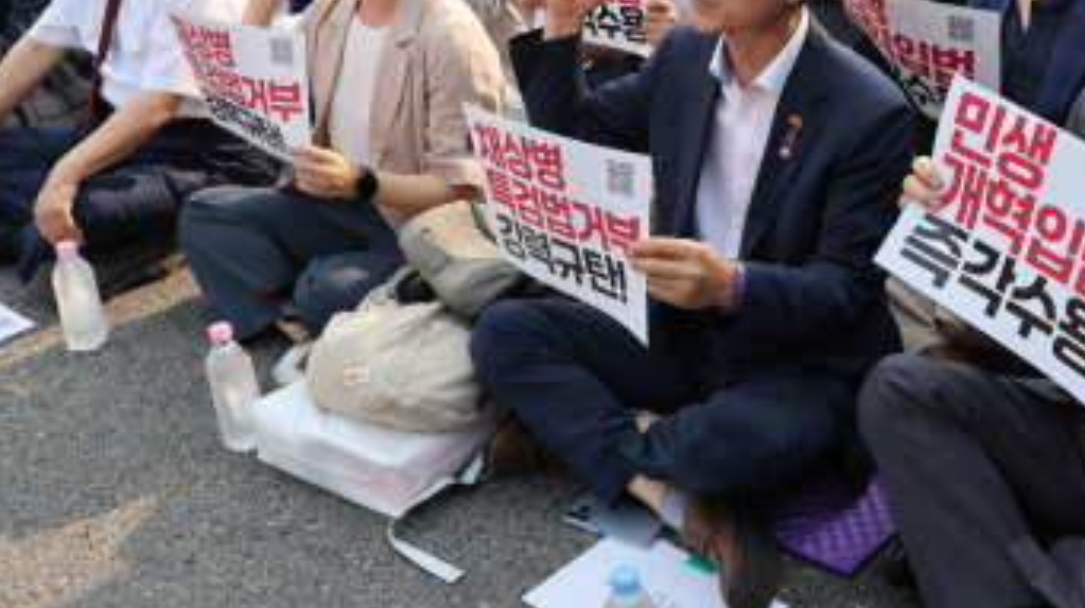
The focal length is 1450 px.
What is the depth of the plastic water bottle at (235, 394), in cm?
396.1
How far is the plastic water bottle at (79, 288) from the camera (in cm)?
452.0
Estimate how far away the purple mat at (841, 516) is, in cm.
345.3
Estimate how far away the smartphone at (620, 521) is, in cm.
352.3
